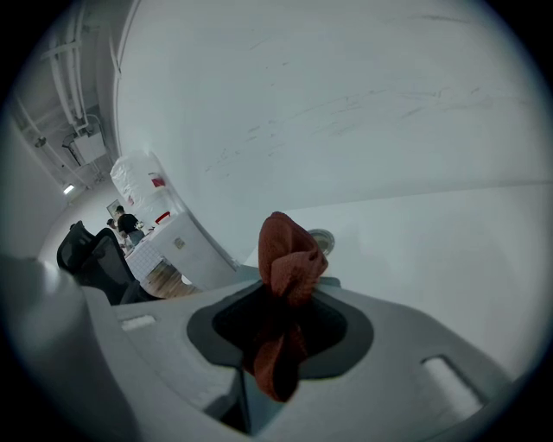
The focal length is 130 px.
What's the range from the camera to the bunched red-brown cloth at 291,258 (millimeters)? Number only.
94
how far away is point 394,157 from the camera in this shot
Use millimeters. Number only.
172
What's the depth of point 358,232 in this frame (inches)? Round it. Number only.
7
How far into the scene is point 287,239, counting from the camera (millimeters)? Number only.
114
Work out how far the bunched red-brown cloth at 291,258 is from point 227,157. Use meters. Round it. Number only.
0.36
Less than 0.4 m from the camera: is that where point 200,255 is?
no
